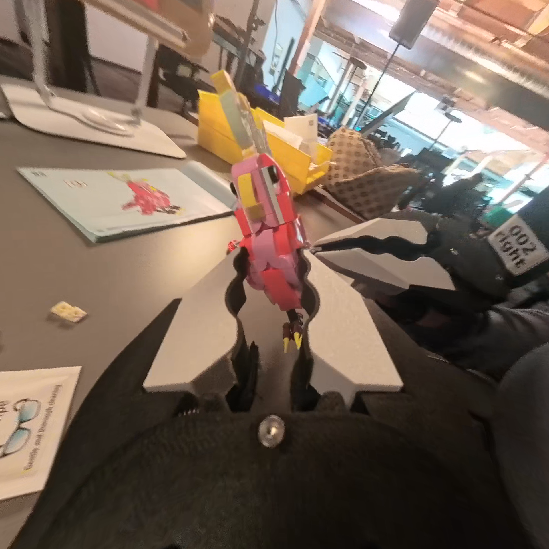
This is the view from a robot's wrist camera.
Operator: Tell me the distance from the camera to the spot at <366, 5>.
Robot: 164 in
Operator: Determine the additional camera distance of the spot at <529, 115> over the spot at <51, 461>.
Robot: 160 in
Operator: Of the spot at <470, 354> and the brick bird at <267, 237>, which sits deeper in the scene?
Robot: The spot at <470, 354>
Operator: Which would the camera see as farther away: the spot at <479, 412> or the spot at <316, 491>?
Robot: The spot at <479, 412>
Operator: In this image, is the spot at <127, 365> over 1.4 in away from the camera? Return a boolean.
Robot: True
